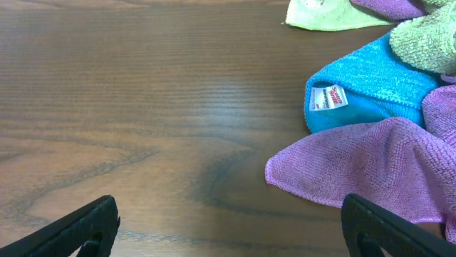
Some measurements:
Distance from the claw tips to the blue cloth located at <387, 86> is estimated at 6.6 inches.
Relative to the camera, the tagged lime-green cloth located at <328, 15> sits at a depth of 9.3 inches.
The forward offset of the small white tag located at <328, 97> from the gripper's fingertips along the tool axis is 4.7 inches.
The vertical component of the small white tag located at <328, 97>'s offset from the gripper axis, in the wrist image, is 0.5 inches up.
The gripper's remaining advance to be level with the purple cloth located at <385, 160> is 2.0 inches.
